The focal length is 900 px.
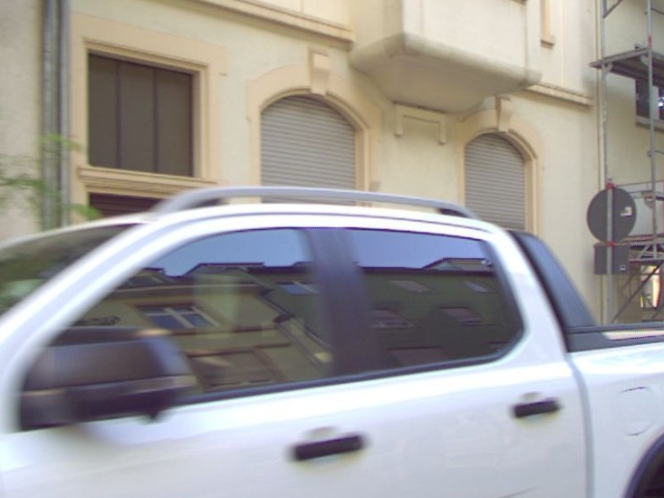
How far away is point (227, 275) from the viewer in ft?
7.40

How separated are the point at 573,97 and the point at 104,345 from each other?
1171 centimetres

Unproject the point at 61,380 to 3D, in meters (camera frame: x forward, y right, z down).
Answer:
(3.33, -1.03, 0.48)

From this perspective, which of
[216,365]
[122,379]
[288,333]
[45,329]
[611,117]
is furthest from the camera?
[611,117]

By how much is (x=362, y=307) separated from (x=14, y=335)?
3.33ft

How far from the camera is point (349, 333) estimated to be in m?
2.39

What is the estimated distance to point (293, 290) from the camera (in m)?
2.59

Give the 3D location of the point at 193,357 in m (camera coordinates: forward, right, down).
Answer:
(3.13, -0.49, 0.37)

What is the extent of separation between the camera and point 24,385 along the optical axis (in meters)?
3.25

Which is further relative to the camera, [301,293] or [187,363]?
[187,363]

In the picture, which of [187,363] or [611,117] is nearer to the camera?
[187,363]

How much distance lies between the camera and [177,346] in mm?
3242

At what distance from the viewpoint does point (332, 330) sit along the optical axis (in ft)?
7.88

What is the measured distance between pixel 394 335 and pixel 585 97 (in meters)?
12.3

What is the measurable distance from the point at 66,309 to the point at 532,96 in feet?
39.3

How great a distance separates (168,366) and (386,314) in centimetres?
98

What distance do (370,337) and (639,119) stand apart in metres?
13.9

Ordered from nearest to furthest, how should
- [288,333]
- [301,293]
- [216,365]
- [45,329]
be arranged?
[45,329] < [301,293] < [288,333] < [216,365]

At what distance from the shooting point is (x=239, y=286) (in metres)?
2.28

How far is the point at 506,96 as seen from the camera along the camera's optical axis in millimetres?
12615

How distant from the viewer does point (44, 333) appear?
5.97 ft

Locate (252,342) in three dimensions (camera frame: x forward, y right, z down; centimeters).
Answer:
(280, -26, 29)

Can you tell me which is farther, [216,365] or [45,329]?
[216,365]
